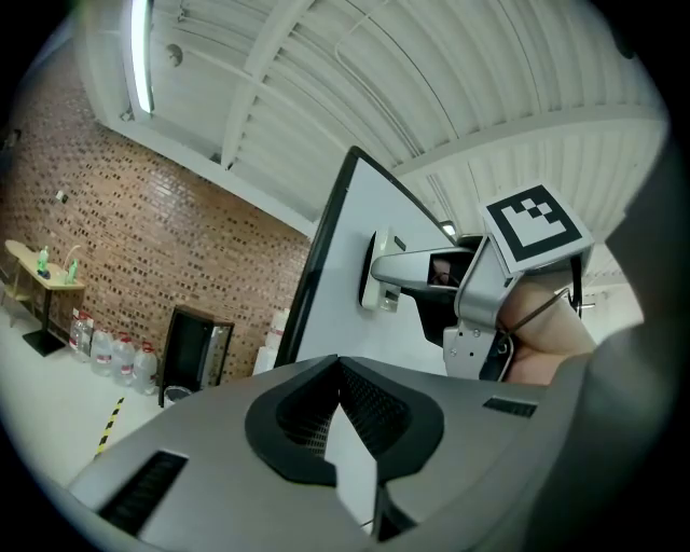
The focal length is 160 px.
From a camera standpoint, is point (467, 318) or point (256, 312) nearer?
point (467, 318)

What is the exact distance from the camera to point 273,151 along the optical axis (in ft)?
5.220

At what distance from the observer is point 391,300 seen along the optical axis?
0.666 feet

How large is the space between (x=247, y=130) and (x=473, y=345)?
2.336 meters

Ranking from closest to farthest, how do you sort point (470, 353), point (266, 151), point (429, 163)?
point (470, 353)
point (429, 163)
point (266, 151)

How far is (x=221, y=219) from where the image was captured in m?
1.668

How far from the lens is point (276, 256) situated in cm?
212.3

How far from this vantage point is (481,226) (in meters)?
1.777

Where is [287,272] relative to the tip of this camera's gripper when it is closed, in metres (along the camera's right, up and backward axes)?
(-0.764, 0.036, -2.102)

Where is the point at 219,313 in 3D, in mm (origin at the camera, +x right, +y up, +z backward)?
(-1420, -493, -1611)

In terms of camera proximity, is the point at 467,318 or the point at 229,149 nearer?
the point at 467,318

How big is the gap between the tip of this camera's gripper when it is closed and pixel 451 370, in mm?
77

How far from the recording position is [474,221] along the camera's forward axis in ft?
5.715

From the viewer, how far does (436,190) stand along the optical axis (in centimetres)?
154.8

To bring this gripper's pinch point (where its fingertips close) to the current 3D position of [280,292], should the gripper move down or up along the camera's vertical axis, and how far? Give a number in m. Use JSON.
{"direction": "down", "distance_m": 0.243}

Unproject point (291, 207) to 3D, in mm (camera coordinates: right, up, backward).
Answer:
(-750, 956, -2310)

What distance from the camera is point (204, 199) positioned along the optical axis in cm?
152.2

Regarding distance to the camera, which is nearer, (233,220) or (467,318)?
(467,318)

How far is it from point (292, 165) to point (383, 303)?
2.159 metres

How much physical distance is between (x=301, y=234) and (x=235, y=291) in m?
1.220

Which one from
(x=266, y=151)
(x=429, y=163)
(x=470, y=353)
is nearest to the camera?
(x=470, y=353)

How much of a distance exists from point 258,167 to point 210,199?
0.769m

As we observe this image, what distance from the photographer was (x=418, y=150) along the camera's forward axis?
1.203 metres

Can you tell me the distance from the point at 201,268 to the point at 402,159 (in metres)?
2.428

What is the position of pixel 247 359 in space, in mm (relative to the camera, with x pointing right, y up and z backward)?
(-1194, -1128, -1757)

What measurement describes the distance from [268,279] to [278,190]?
132.2 centimetres

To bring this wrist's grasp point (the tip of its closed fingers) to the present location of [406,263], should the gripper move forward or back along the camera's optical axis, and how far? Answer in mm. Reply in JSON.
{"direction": "forward", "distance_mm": 44}
